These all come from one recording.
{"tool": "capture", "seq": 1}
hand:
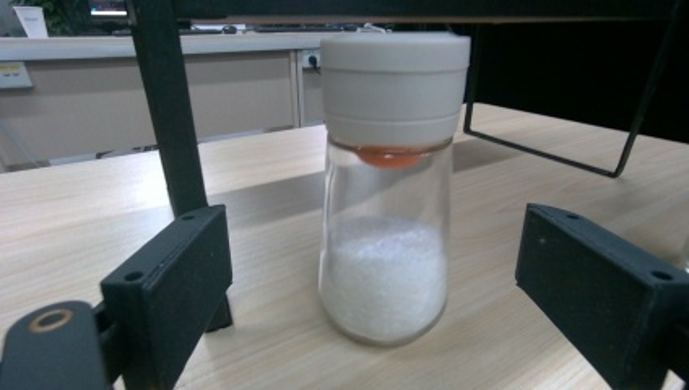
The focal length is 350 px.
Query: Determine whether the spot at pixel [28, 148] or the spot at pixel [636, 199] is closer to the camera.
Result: spot at pixel [636, 199]
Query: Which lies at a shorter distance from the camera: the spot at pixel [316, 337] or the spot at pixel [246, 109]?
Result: spot at pixel [316, 337]
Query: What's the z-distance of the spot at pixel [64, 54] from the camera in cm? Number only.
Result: 117
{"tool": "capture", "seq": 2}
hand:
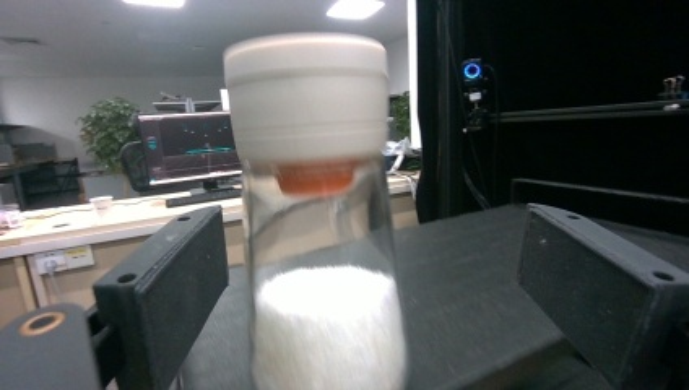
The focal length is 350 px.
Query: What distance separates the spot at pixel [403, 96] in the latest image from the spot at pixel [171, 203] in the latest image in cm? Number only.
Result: 415
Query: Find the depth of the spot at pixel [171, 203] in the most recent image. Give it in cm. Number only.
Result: 158
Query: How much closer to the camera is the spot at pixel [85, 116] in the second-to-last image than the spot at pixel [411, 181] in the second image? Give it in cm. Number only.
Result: 51
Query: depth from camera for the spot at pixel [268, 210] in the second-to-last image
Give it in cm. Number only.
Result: 33
